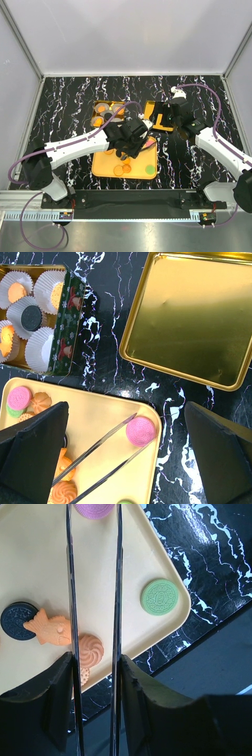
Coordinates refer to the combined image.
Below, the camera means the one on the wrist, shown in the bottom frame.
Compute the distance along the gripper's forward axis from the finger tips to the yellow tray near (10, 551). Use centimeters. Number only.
12.3

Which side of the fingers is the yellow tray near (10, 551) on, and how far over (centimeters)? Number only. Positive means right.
-9.4

